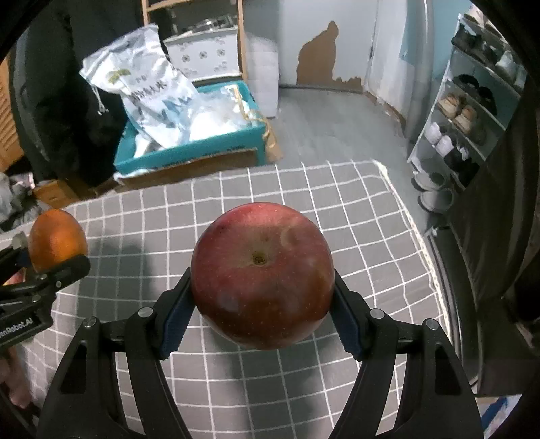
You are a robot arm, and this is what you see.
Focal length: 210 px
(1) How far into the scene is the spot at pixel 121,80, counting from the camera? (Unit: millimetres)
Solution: 305 millimetres
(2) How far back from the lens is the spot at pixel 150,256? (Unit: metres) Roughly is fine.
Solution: 0.25 metres
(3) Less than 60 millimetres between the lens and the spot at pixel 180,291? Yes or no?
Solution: No
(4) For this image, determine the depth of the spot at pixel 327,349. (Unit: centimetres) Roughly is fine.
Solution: 18 centimetres
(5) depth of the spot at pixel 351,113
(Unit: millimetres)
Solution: 1136 millimetres
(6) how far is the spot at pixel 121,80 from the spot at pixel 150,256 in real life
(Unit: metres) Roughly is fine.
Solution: 0.39 metres
